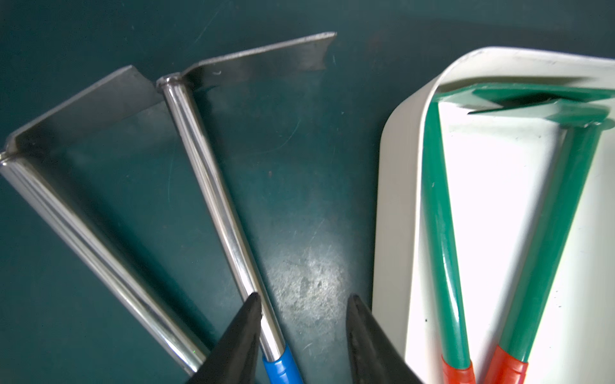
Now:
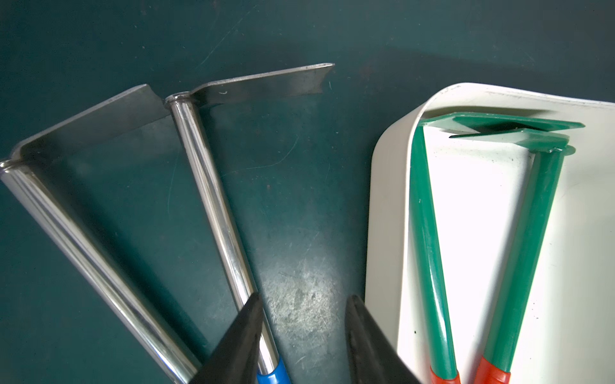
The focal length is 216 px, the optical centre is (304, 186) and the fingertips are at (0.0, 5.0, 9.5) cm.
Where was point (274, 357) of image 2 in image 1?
[280, 345]
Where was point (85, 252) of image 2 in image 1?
[89, 244]
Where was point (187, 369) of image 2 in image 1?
[196, 355]
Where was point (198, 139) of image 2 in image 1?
[193, 124]
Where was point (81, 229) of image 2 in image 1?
[83, 222]
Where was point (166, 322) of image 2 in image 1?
[173, 310]
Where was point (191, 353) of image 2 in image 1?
[199, 339]
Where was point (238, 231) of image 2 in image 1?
[240, 220]
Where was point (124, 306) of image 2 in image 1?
[130, 296]
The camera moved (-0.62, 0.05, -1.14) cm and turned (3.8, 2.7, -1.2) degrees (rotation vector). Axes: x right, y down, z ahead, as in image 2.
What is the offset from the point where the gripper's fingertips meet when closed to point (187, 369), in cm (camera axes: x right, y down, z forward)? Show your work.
Match in image 1: (196, 355)
Lens distortion: small
Without the rotation = (196, 355) rotated by (-3.8, -2.7, 1.2) degrees = (172, 382)
Shift in x = 172 - 187 = -15 px
Pixels from centre = 172 - 304 = -132 px
Depth = (focal length * move right - pixels from centre * move ahead) / shift = (216 * (-0.62) - (-132) * (-1.14)) / (-15) = (-133.92 - 150.48) / (-15) = -284.4 / (-15) = 19.0 cm
Right of the camera: about -10.4 cm
Down from the camera: about 15.2 cm
From the fingertips = (right, down, depth) - fingertips = (-10.4, 15.2, 19.0) - (0.0, 5.0, 9.5) = (-10.4, 10.2, 9.5) cm
If I closed now, would that point be between the fingertips? no
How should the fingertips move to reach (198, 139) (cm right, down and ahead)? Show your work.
Match in image 1: (193, 124)
Lens distortion: small
Without the rotation = (193, 124) rotated by (-3.8, -2.7, 1.2) degrees = (183, 135)
Shift in x = 183 - 198 = -15 px
Pixels from centre = 183 - 304 = -121 px
Depth = (focal length * move right - pixels from centre * move ahead) / shift = (216 * (-0.62) - (-121) * (-1.14)) / (-15) = (-133.92 - 137.94) / (-15) = -271.86 / (-15) = 18.1 cm
Right of the camera: about -8.9 cm
Down from the camera: about -3.7 cm
From the fingertips = (right, down, depth) - fingertips = (-8.9, -3.7, 18.1) - (0.0, 5.0, 9.5) = (-8.9, -8.7, 8.6) cm
If I closed now, would that point be between the fingertips? no
